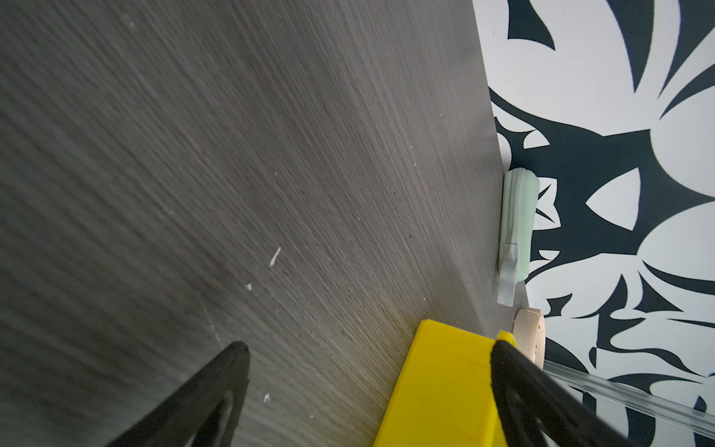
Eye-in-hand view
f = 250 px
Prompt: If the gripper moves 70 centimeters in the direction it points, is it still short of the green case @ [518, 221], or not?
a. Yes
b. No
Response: b

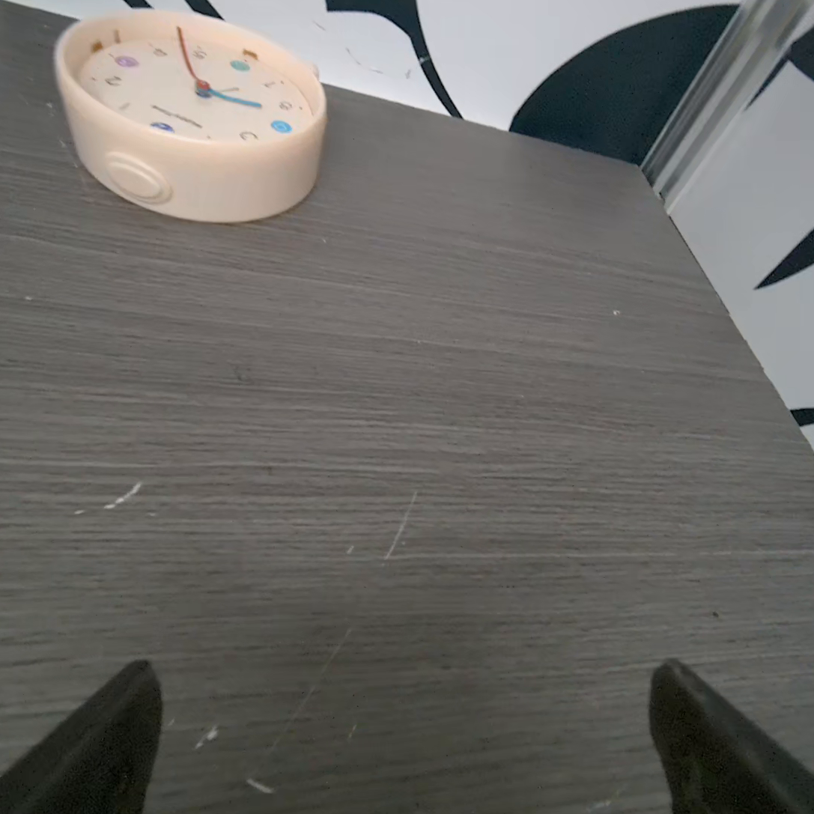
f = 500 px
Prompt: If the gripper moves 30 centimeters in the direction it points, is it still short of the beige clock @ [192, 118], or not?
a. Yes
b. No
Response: b

